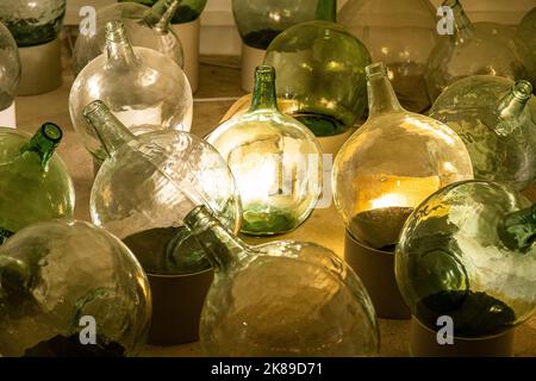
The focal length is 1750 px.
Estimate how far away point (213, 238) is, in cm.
349.6
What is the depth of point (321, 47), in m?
4.574
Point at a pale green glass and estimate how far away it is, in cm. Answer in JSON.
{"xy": [280, 299], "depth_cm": 334.5}
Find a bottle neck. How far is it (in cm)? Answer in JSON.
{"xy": [214, 239], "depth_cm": 349.4}
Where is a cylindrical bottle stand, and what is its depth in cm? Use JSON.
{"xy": [460, 345], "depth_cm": 363.0}
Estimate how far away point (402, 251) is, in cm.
365.0
